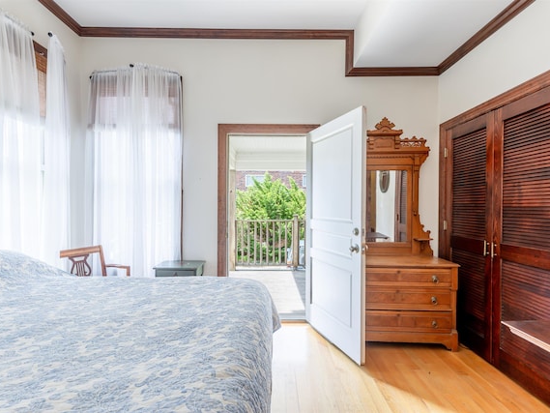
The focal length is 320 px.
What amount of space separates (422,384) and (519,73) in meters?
2.19

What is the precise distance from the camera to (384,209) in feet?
10.2

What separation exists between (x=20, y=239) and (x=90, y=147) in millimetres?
1180

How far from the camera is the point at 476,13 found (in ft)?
7.45

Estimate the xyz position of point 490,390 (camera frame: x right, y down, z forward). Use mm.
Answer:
(1417, 1208, 2141)

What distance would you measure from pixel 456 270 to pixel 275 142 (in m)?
4.56

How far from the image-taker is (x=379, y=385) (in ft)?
7.15

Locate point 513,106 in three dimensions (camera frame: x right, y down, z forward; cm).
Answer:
(163, -68, 223)

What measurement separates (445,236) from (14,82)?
3.68 meters

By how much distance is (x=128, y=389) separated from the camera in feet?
2.47

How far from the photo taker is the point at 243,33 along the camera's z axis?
3.11 metres

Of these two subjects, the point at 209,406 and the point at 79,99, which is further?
the point at 79,99

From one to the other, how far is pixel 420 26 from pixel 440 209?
1.64 m

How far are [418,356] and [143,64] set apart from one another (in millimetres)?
3534

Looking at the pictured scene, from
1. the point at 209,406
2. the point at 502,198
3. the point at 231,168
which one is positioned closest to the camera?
the point at 209,406

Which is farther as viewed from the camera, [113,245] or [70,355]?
[113,245]

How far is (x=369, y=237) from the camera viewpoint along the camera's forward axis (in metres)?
3.11

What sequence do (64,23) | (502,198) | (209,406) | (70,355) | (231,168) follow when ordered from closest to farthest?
(209,406), (70,355), (502,198), (64,23), (231,168)

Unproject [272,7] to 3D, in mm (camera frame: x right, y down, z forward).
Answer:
(-26, -1682, 2728)

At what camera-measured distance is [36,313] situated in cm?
127

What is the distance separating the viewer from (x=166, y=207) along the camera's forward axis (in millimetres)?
3092

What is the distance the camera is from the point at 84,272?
268 centimetres
